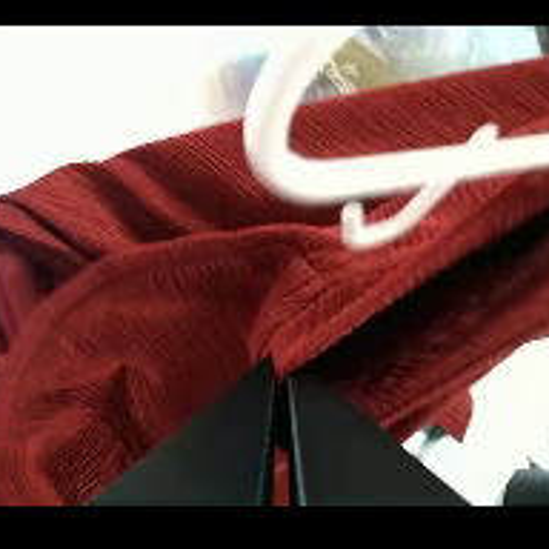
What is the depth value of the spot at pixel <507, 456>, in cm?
71.7 centimetres
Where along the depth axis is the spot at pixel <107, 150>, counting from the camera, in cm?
41.5 centimetres
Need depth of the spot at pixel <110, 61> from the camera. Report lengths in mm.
427 millimetres
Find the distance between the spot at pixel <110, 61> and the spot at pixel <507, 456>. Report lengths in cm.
55.4 centimetres
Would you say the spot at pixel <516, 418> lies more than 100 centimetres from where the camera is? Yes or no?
No
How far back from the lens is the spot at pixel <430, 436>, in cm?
62.1 centimetres
